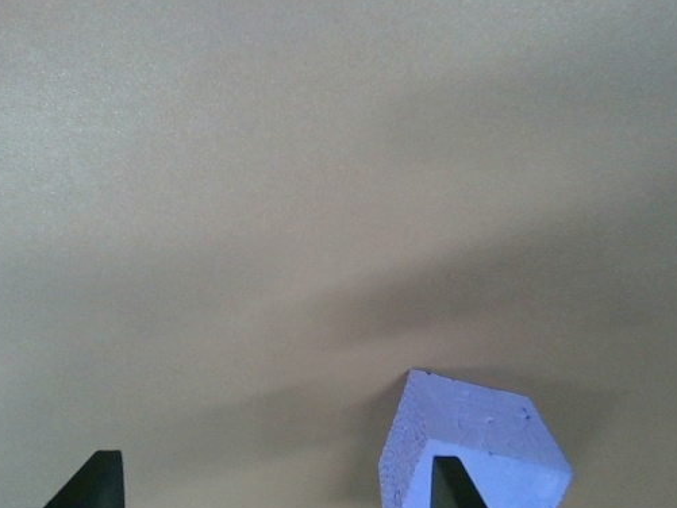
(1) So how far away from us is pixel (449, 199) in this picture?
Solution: 23.6 cm.
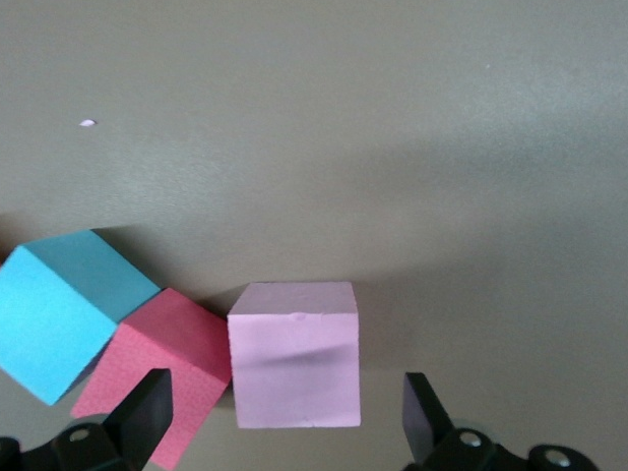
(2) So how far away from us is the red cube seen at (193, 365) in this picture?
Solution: 19.2 cm.
